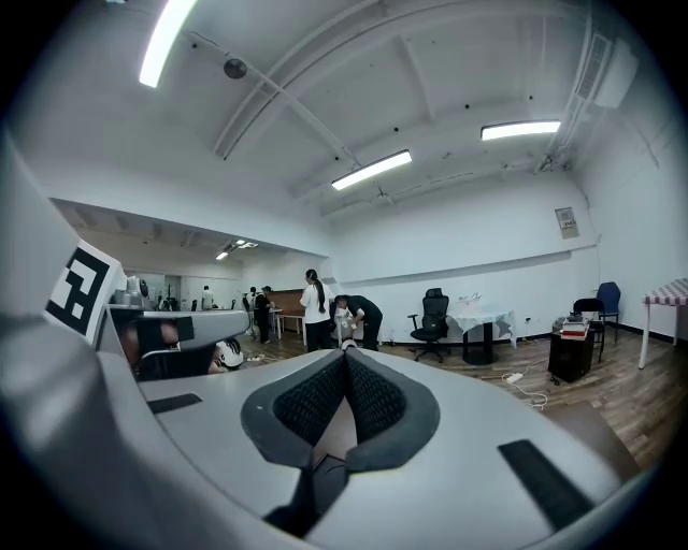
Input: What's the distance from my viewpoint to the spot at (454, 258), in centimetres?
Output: 290.5 cm
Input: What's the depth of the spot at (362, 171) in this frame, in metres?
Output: 2.247 m
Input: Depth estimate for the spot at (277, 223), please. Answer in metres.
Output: 3.105 m
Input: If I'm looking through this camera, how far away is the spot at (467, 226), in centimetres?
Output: 276.3 cm
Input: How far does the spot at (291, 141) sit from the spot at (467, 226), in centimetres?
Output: 361.5 cm
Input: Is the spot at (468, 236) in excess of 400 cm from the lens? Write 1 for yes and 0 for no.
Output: 0
